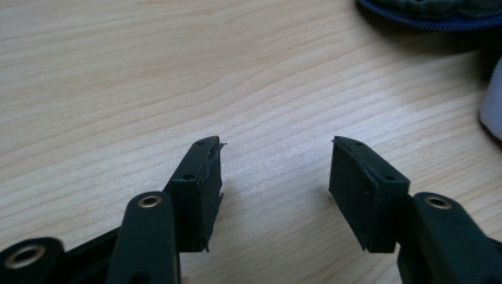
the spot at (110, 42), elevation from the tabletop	0 millimetres
